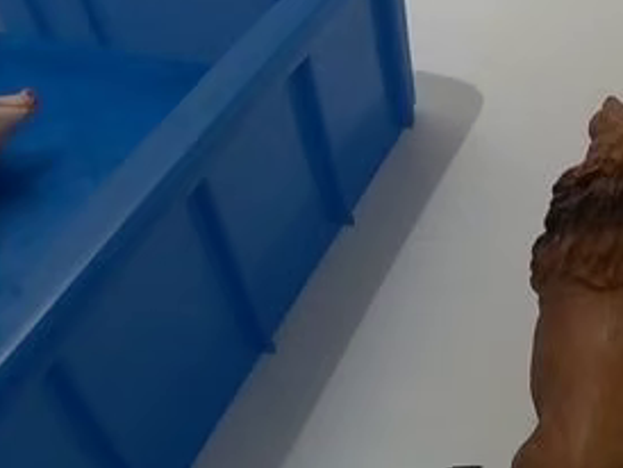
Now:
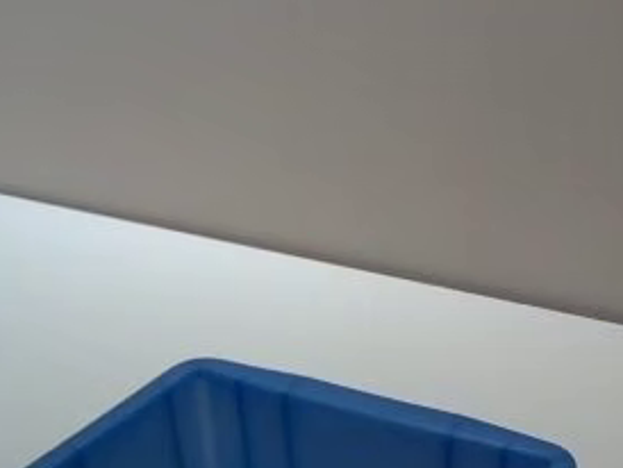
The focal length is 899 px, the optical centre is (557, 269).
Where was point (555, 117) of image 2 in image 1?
out of view
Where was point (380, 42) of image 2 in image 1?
out of view
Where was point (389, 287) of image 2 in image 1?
out of view
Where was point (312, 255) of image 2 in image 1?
out of view
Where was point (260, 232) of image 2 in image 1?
out of view
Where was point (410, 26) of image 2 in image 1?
out of view
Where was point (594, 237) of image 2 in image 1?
out of view
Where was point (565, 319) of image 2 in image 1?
out of view
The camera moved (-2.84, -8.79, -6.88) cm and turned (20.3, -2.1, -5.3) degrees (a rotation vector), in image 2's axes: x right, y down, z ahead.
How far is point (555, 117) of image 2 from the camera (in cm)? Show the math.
Same point in image 1: out of view, so can't triangulate
Estimated depth ~ 54.5 cm
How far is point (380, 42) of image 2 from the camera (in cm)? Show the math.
Same point in image 1: out of view, so can't triangulate
Estimated depth ~ 55.9 cm
